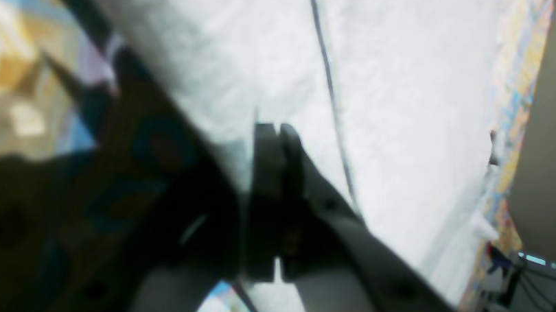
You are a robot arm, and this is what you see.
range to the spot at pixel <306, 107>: 6 inches.
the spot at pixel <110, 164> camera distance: 4 inches.
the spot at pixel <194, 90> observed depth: 4 inches.
